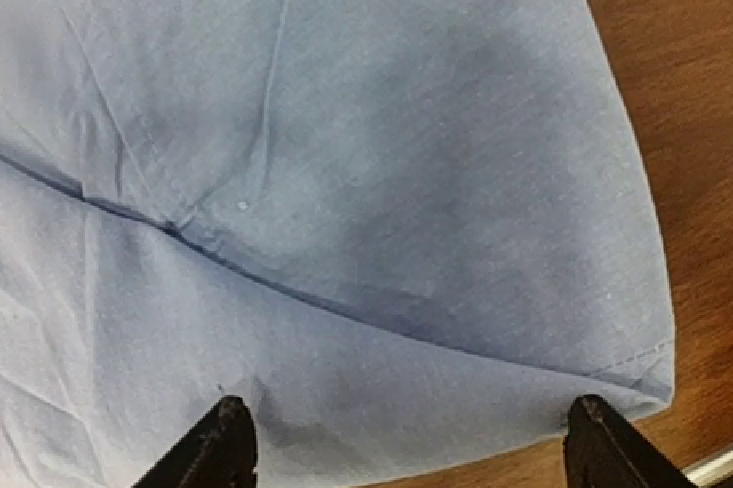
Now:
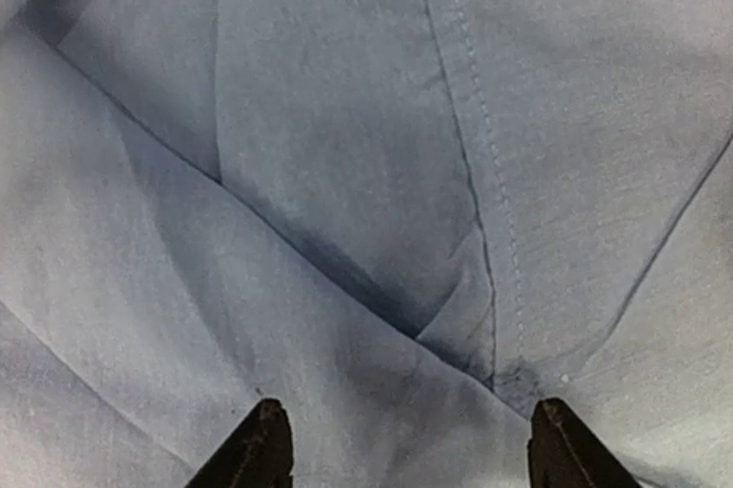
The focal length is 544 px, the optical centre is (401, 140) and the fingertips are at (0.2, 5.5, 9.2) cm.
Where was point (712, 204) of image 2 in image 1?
out of view
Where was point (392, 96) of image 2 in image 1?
[14, 3]
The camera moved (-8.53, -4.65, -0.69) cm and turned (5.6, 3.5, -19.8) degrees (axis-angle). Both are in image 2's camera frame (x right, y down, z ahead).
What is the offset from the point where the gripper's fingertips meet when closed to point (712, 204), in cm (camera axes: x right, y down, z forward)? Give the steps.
Same point in image 1: out of view, so can't triangulate
Depth by eye: about 11.3 cm
Right of the camera: about 7.3 cm
Down from the camera: about 1.5 cm
From the fingertips = (right, down, depth) - fingertips = (7.3, 1.5, 11.3) - (0.2, 5.5, 9.2) = (7.1, -4.0, 2.1) cm
Between the fingers? no
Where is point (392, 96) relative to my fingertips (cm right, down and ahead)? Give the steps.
Same point in image 1: (14, 3)
Lens distortion: too large to triangulate
Depth by eye: about 11.3 cm
Right of the camera = (x - centre x) * depth / focal length = (392 - 401) * 11.3 / 544 = -0.2 cm
Down from the camera = (y - centre y) * depth / focal length = (96 - 140) * 11.3 / 544 = -0.9 cm
From the fingertips = (right, down, depth) - fingertips = (-0.2, -0.9, 11.3) - (0.2, 5.5, 9.2) = (-0.4, -6.4, 2.1) cm
Between the fingers? no
